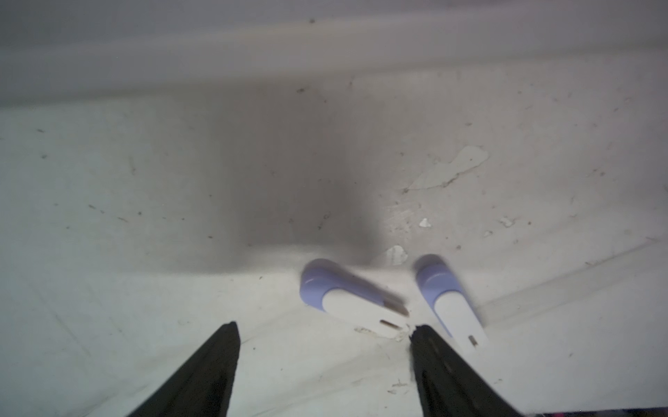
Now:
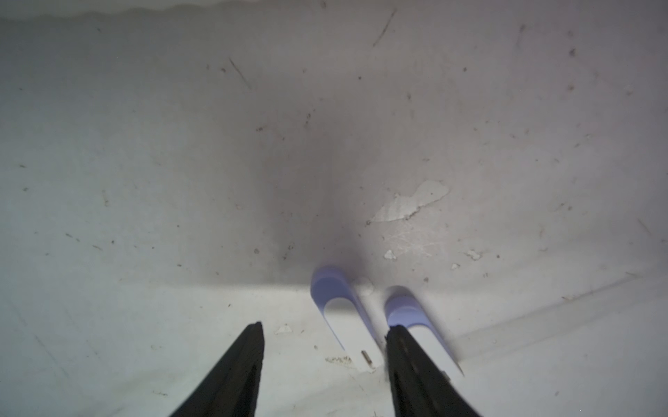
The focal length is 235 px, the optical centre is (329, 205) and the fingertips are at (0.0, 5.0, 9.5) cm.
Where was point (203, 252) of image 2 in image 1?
[234, 223]
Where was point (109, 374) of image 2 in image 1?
[133, 351]
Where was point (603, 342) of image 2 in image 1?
[618, 304]
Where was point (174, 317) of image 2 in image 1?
[202, 291]
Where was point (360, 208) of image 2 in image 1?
[399, 174]
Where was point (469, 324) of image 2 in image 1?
[496, 291]
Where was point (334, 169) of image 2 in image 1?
[375, 134]
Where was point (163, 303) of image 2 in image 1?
[192, 278]
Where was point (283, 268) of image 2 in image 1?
[318, 238]
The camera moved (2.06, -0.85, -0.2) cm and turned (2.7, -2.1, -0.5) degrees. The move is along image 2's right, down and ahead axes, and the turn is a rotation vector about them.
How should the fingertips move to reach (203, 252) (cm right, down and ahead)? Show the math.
Same point in image 1: (234, 223)
Lens distortion: small
With the camera's turn undone = (234, 223) rotated by (-2.7, 2.1, 0.5) degrees = (243, 233)
Shift in x = 243 - 203 = 40 px
Pixels from centre = 243 - 329 = -86 px
Depth = (focal length · move right - pixels from centre · move ahead) / shift = (235 · 2.06 - (-86) · (-0.2)) / 40 = (484.1 - 17.2) / 40 = 466.9 / 40 = 11.7 cm
Right of the camera = (x - centre x) · depth / focal length = (203 - 329) · 11.7 / 235 = -6.3 cm
Down from the camera = (y - centre y) · depth / focal length = (252 - 205) · 11.7 / 235 = 2.3 cm
Offset = (right, down, depth) - fingertips = (-6.3, 2.3, 11.7) - (0.0, 5.0, 9.5) = (-6.3, -2.7, 2.2) cm
Between the fingers? no
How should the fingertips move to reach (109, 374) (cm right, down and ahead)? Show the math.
Same point in image 1: (133, 351)
Lens distortion: small
With the camera's turn undone = (133, 351) rotated by (-2.7, 2.1, 0.5) degrees = (140, 360)
Shift in x = 140 - 109 = 31 px
Pixels from centre = 140 - 329 = -189 px
Depth = (focal length · move right - pixels from centre · move ahead) / shift = (235 · 2.06 - (-189) · (-0.2)) / 31 = (484.1 - 37.8) / 31 = 446.3 / 31 = 14.4 cm
Right of the camera ≈ -13.5 cm
Down from the camera ≈ 9.7 cm
Offset = (right, down, depth) - fingertips = (-13.5, 9.7, 14.4) - (0.0, 5.0, 9.5) = (-13.5, 4.7, 4.9) cm
Between the fingers? no
